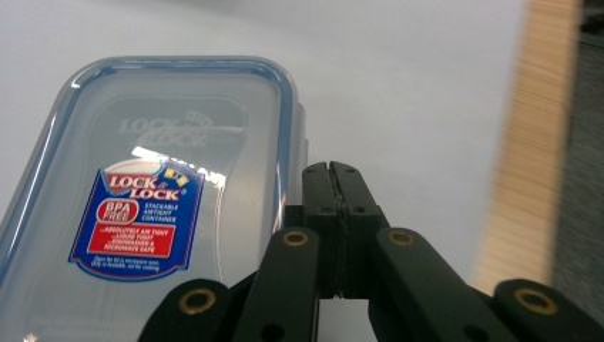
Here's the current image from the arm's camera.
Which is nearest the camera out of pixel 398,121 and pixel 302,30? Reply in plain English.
Pixel 398,121 sits closer.
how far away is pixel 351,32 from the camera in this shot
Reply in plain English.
Somewhere near 19.4 cm.
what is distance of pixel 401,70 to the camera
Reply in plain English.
That's 18.1 cm.
